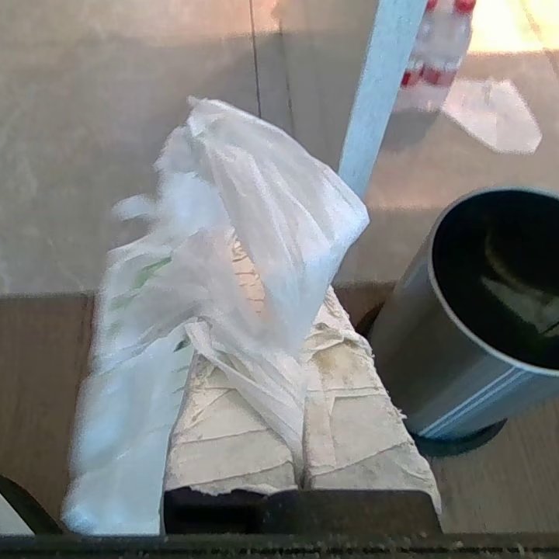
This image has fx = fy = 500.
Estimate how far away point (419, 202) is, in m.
0.861
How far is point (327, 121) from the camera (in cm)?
62.1
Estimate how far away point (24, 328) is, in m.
0.760
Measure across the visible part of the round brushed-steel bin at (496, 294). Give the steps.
Real size: about 19.5 cm
Edge pixels: (449, 207), (552, 395)
Size in pixels = sqrt((552 - 449)^2 + (395 - 207)^2) = 214 px
